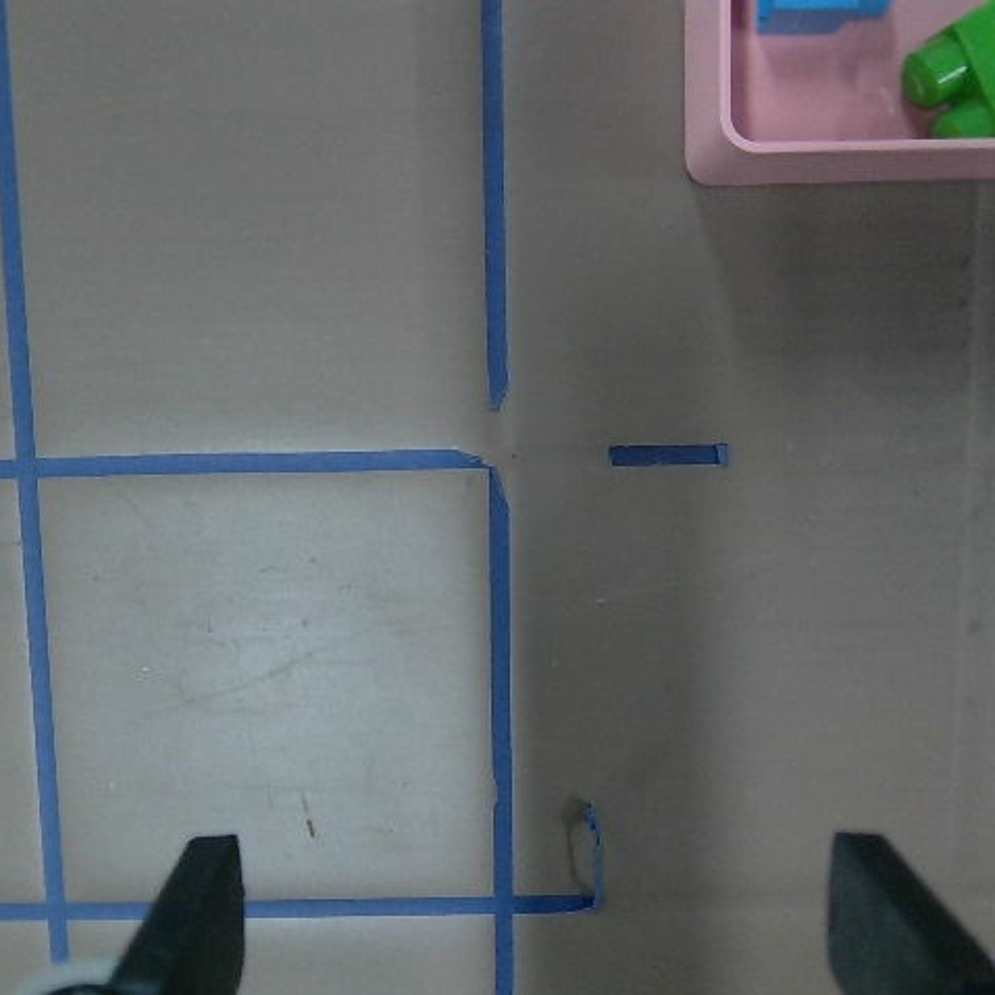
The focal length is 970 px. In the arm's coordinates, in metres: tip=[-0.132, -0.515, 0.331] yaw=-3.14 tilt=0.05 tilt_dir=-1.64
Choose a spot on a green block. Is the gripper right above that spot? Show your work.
Green block: pixel (987, 69)
Spot straight below the gripper: (494, 574)
Gap right in the image ≈ 0.226 m
Gap up in the image ≈ 0.234 m
Image right, in the arm's axes = (cos(yaw), sin(yaw)) = (cos(-3.14), sin(-3.14)) = (-1.000, -0.002)
Image up, in the arm's axes = (-sin(yaw), cos(yaw)) = (0.002, -1.000)
Move = gap right × image right + gap up × image up = 0.226 × (-1.000, -0.002) + 0.234 × (0.002, -1.000) = (-0.226, -0.234) m
Goal = tip + move = (-0.132, -0.515) + (-0.226, -0.234) = (-0.358, -0.749) m
Distance to move = √((-0.226)² + (-0.234)²) = 0.325 m
Lined up (within 0.02 m)? 0.325 ≥ 0.02, so no
